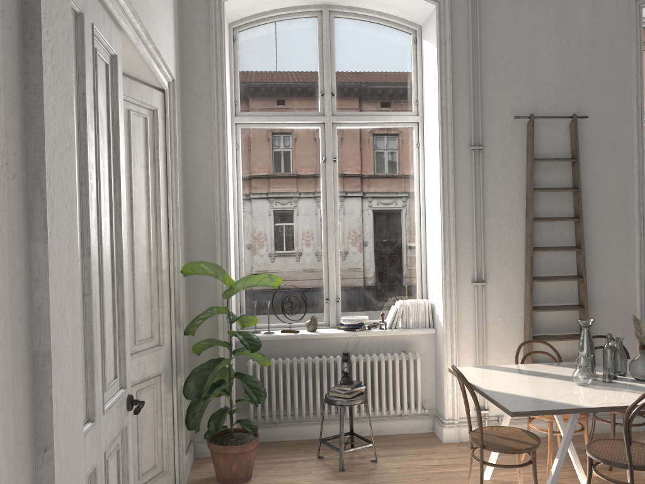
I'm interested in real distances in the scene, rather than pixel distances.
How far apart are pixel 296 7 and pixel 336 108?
0.97 metres

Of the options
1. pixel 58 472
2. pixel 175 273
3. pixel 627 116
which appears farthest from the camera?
pixel 627 116

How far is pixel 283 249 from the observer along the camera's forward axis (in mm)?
5160

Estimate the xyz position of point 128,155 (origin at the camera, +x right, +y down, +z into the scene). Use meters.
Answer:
(-1.21, -0.57, 3.50)

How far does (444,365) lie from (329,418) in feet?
3.69

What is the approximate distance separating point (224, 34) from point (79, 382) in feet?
11.3

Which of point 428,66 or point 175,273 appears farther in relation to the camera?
point 428,66

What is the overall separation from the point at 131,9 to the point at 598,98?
13.1 ft

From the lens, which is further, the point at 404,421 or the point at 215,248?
the point at 404,421

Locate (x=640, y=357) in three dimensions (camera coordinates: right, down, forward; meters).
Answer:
(2.10, 0.73, 3.69)

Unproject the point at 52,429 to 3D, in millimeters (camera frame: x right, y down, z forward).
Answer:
(-778, 526, 1610)

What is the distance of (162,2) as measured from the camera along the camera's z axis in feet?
12.5

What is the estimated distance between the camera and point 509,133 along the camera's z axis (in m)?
4.83

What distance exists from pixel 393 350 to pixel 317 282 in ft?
3.03

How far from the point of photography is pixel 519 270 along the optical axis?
4.85 metres

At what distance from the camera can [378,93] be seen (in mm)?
5231

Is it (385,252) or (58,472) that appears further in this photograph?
(385,252)

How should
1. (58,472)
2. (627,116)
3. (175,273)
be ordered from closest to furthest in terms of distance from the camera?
(58,472) < (175,273) < (627,116)

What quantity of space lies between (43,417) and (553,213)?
4382 millimetres

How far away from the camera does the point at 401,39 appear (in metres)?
5.25

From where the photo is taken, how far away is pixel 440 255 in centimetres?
481

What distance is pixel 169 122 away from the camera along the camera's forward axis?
3.86 m

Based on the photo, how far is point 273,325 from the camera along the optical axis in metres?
5.14
